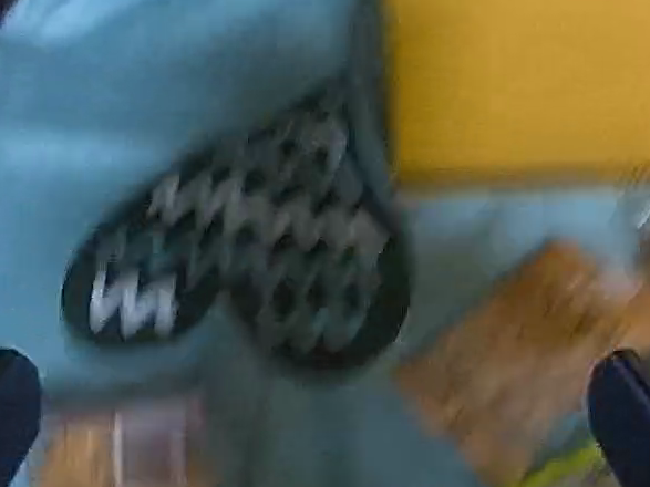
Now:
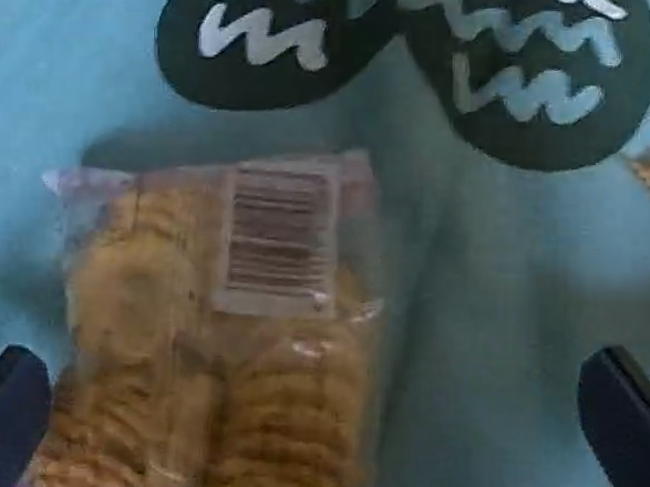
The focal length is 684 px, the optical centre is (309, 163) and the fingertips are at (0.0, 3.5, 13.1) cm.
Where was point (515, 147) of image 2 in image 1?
[305, 368]
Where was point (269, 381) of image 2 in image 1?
out of view
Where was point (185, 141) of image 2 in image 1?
[89, 389]
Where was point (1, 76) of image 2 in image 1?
out of view
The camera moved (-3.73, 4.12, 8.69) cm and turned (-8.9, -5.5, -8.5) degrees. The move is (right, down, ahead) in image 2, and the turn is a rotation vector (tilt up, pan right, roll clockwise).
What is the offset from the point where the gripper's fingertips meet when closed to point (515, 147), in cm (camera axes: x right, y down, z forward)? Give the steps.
In image 1: (305, 368)
Lens distortion: small
Corrected for the turn = (305, 368) rotated by (8.9, 5.5, 8.5) degrees = (348, 259)
Disparity in x = 348 - 515 = -167 px
Pixels from centre = 348 - 309 = 39 px
Depth = (focal length * move right - pixels from centre * move ahead) / disparity = (684 * (-3.73) - 39 * 8.69) / (-167) = (-2551.32 - 338.91) / (-167) = -2890.23 / (-167) = 17.3 cm
Right of the camera ≈ 5.4 cm
Down from the camera ≈ -0.4 cm
From the fingertips = (right, down, depth) - fingertips = (5.4, -0.4, 17.3) - (0.0, 3.5, 13.1) = (5.4, -3.9, 4.2) cm
Between the fingers? no
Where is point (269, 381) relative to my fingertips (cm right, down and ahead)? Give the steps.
In image 1: out of view, so can't triangulate
Estimated depth ≈ 10.6 cm
Right of the camera = (x - centre x) * depth / focal length = (269 - 309) * 10.6 / 684 = -0.6 cm
Down from the camera = (y - centre y) * depth / focal length = (381 - 163) * 10.6 / 684 = 3.4 cm
From the fingertips = (right, down, depth) - fingertips = (-0.6, 3.4, 10.6) - (0.0, 3.5, 13.1) = (-0.6, -0.1, -2.5) cm
Between the fingers? yes
